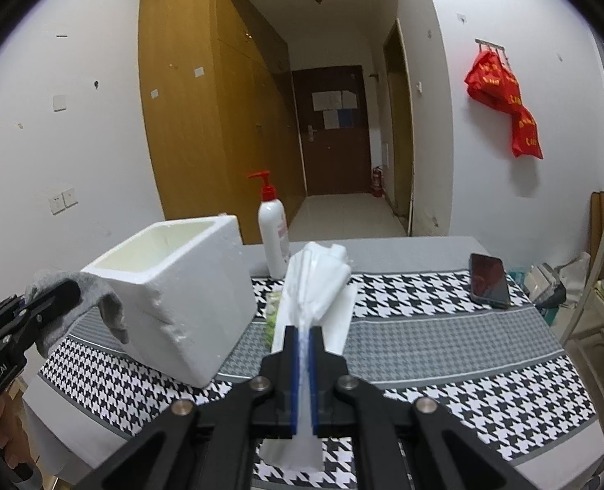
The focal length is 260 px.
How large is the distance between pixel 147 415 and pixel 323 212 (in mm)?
3121

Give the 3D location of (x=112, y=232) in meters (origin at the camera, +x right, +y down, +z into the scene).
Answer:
(-1.090, -0.097, 1.169)

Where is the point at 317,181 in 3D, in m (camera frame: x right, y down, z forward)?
(0.242, -1.015, 3.964)

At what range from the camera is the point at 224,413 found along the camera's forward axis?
0.197 ft

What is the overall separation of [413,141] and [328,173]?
213.1cm

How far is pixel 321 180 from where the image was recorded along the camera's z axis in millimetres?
3947

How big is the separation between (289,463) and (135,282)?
20.0 centimetres

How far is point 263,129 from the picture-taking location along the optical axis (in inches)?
82.98

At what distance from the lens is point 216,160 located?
143.9 centimetres

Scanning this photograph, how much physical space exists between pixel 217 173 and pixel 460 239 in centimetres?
137.3

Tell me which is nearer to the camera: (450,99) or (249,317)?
(249,317)

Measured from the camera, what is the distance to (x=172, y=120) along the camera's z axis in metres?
1.346

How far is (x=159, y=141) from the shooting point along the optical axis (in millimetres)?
1421

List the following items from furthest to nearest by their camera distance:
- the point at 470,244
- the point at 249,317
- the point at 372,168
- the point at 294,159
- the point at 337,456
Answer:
1. the point at 372,168
2. the point at 294,159
3. the point at 470,244
4. the point at 249,317
5. the point at 337,456

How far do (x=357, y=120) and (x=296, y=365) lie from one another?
3.967 meters

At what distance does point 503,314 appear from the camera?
11.87 inches

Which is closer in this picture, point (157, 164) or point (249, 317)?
point (249, 317)

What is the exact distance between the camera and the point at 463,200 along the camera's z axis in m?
1.192

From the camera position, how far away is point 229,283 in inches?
12.63

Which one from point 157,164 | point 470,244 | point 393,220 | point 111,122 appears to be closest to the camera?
point 470,244

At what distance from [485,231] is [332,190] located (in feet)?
9.603

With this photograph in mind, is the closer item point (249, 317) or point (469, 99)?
point (249, 317)

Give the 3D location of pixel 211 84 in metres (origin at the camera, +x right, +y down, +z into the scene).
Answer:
(-0.533, -0.968, 1.227)
